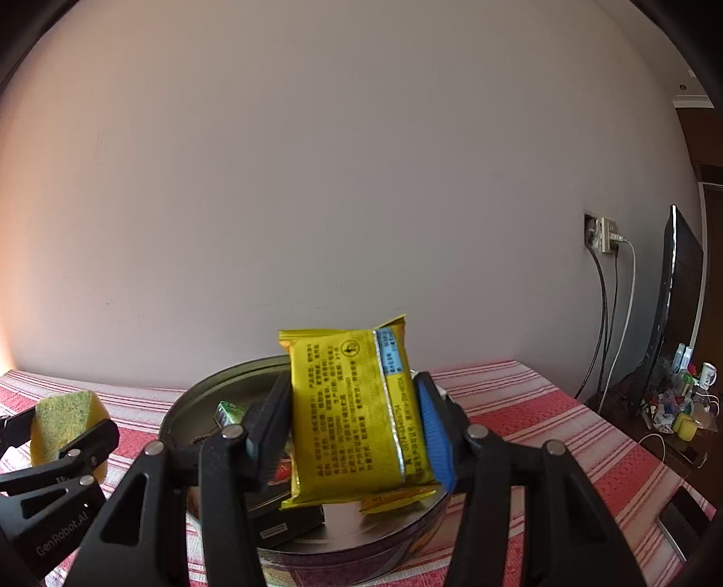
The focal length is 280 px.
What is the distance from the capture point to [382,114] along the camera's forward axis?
0.972 feet

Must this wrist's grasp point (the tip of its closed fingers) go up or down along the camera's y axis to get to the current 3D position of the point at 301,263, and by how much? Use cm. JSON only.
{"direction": "up", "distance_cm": 8.7}

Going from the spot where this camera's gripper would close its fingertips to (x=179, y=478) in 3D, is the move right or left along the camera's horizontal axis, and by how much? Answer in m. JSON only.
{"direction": "left", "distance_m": 0.056}

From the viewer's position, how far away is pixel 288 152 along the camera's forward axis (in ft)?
0.95

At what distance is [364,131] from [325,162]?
0.07 m

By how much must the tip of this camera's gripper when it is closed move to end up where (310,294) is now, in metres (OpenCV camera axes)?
(-0.056, -0.050, 0.210)

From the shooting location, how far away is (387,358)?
11.1 cm

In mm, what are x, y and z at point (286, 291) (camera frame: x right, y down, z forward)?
(-84, -18, 333)

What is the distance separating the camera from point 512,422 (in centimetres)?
26.8

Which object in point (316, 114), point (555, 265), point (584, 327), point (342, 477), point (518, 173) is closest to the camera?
point (342, 477)

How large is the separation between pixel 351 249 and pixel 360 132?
0.15 m

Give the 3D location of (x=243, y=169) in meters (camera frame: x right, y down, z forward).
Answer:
(-0.133, -0.163, 0.284)

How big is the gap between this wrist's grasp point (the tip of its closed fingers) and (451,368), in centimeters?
32.5

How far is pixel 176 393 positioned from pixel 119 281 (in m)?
0.18

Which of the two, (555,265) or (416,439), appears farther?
(555,265)

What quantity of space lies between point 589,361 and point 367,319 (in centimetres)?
60.4

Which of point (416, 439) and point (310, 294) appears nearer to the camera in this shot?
point (416, 439)

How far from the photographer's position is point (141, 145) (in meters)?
0.24

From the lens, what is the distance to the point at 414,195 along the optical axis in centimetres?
33.3

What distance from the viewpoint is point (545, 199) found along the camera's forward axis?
374mm

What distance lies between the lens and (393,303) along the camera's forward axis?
14.30 inches

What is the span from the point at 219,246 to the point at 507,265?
0.41 meters

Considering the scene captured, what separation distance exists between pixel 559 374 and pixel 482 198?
1.405 ft

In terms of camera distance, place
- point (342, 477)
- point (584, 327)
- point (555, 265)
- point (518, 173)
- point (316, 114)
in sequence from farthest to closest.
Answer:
point (584, 327) > point (555, 265) > point (518, 173) > point (316, 114) > point (342, 477)

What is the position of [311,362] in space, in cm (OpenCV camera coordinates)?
(-1.8, 2.3, 11.0)

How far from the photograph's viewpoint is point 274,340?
34.5cm

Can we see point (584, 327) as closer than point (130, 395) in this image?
No
